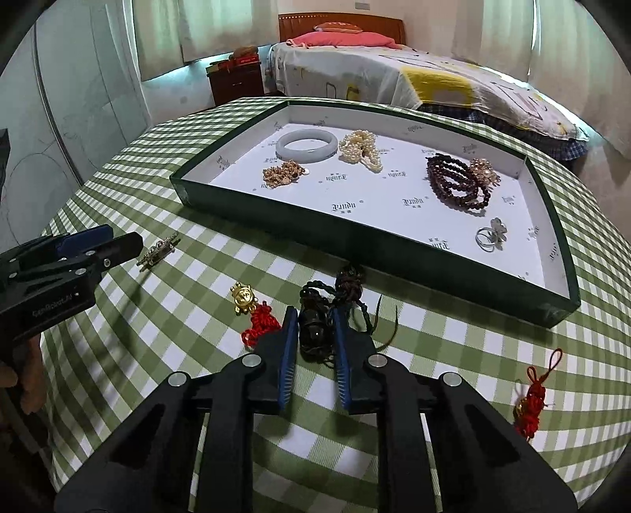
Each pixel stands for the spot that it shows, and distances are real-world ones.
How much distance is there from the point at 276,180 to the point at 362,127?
15.1 cm

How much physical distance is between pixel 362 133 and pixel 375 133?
5.1 centimetres

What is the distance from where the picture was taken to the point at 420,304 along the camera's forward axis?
13.4 cm

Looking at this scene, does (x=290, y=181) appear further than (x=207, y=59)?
No

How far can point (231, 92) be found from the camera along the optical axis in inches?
65.70

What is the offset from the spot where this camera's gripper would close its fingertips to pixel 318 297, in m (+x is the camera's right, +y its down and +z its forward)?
(0.000, -0.013, 0.006)

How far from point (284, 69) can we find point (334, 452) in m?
1.81

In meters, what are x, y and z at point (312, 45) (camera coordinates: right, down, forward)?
(-0.023, -1.632, 1.387)

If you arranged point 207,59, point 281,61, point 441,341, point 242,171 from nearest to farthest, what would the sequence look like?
point 441,341, point 242,171, point 281,61, point 207,59

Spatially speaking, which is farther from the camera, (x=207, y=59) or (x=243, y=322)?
(x=207, y=59)

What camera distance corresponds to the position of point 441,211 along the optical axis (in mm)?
183

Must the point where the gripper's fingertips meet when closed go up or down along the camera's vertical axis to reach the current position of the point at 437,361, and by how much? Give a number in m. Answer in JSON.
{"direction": "down", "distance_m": 0.022}

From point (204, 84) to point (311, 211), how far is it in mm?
2557

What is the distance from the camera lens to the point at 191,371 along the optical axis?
11.5cm

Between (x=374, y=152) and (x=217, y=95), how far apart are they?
2.10 meters

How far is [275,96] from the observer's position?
206.4cm

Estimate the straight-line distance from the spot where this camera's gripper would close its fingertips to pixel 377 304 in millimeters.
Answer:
36

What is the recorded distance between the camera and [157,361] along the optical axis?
0.12m

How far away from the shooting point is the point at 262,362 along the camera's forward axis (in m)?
0.08

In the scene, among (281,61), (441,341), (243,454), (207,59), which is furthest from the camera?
(207,59)

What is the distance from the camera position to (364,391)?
66mm

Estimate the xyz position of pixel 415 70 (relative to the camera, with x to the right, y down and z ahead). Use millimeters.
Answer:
(226, -418, 400)

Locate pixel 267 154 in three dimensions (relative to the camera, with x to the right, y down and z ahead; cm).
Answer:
(-5.4, -11.3, 25.6)

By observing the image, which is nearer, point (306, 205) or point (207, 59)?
point (306, 205)

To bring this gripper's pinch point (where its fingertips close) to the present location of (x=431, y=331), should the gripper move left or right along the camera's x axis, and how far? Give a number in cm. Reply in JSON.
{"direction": "right", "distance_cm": 6.5}

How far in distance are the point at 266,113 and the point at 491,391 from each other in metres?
0.35

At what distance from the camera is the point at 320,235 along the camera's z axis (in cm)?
15.1
